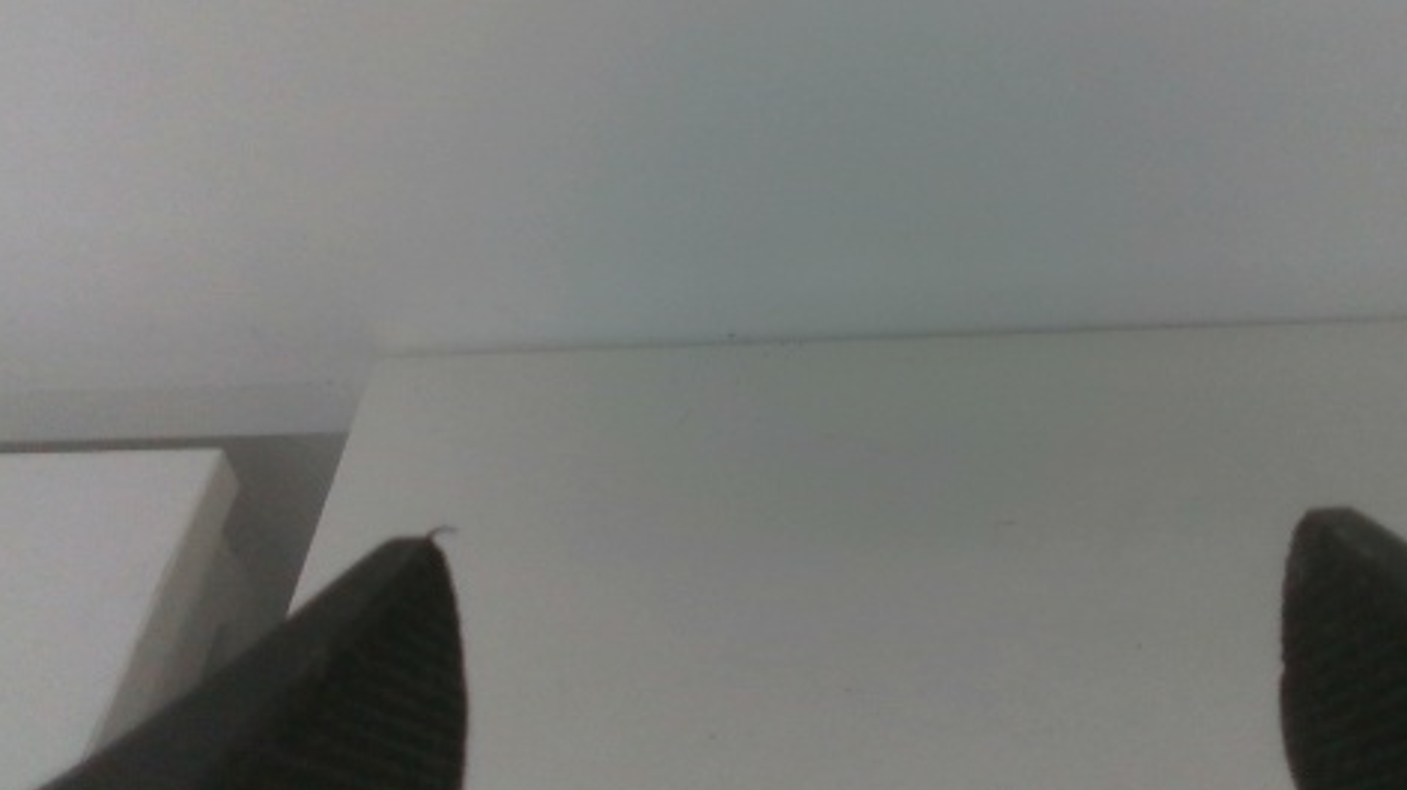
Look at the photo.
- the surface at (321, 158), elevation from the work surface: 4.6 in
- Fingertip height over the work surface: 13.7 in
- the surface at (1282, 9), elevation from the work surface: 6.6 in
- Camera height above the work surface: 17.6 in
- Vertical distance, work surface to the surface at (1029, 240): 2.1 in
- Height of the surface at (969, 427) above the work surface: 0.0 in
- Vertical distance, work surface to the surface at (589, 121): 5.1 in
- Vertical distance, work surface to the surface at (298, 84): 6.1 in
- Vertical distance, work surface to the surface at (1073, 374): 0.0 in
